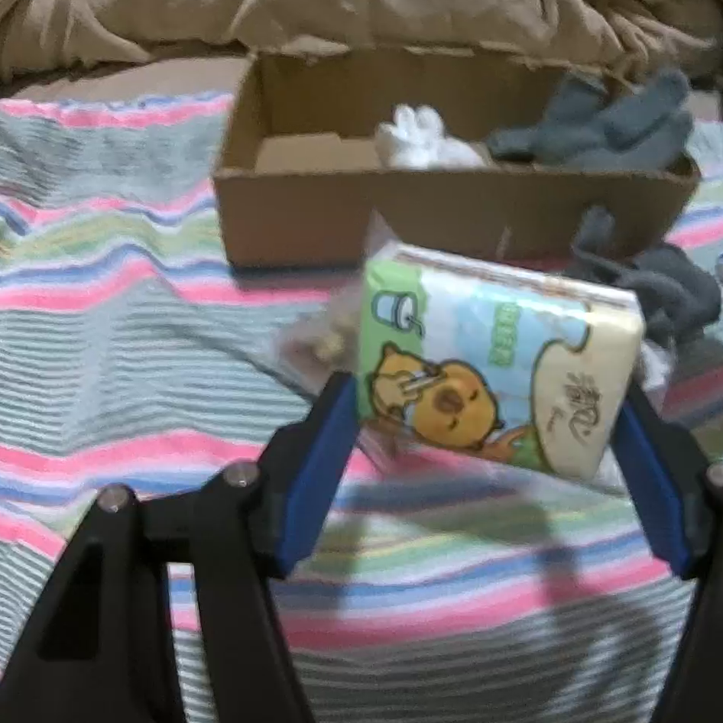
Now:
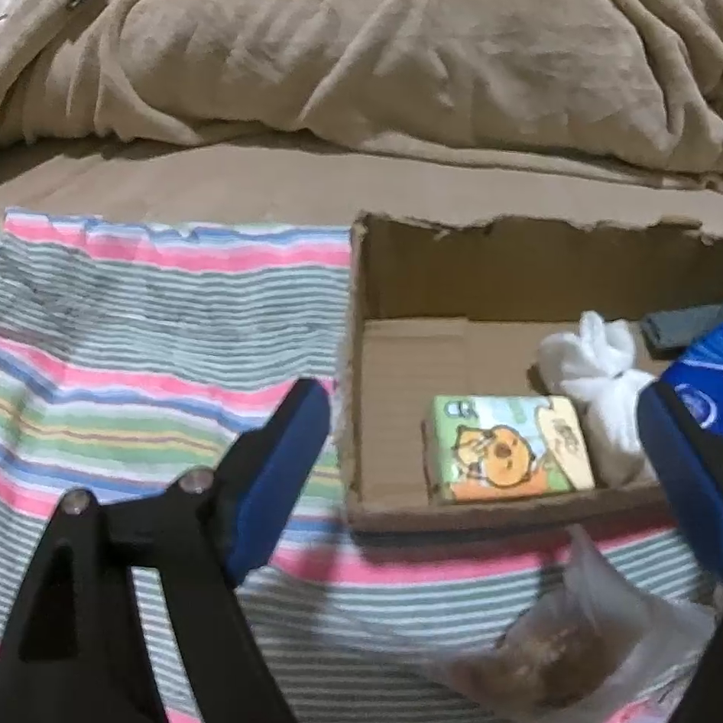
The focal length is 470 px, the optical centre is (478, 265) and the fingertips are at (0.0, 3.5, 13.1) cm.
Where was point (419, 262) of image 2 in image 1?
[299, 86]
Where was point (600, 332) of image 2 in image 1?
[412, 119]
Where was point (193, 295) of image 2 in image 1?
[139, 144]
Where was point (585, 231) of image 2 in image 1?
[419, 55]
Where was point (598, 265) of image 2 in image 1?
[438, 88]
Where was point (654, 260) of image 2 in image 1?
[487, 85]
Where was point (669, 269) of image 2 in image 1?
[502, 93]
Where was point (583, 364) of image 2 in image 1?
[400, 142]
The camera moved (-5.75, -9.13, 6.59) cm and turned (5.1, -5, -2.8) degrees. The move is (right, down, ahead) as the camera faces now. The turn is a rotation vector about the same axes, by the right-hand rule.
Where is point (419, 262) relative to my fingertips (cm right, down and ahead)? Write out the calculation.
In image 1: (299, 86)
Lens distortion: too large to triangulate
Depth ≈ 21.6 cm
Right of the camera = (x − centre x) × depth ÷ focal length = (419 − 478) × 21.6 ÷ 470 = -2.7 cm
Down from the camera = (y − centre y) × depth ÷ focal length = (262 − 265) × 21.6 ÷ 470 = -0.1 cm
Offset = (right, down, depth) − fingertips = (-2.7, -0.1, 21.6) − (0.0, 3.5, 13.1) = (-2.7, -3.6, 8.5) cm
Between the fingers? no
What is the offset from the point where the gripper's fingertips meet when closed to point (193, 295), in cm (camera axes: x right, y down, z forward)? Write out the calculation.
In image 1: (139, 144)
Lens distortion: too large to triangulate
Depth ≈ 22.9 cm
Right of the camera ≈ -16.1 cm
Down from the camera ≈ 1.7 cm
Offset = (right, down, depth) − fingertips = (-16.1, 1.7, 22.9) − (0.0, 3.5, 13.1) = (-16.1, -1.8, 9.8) cm
Between the fingers? no
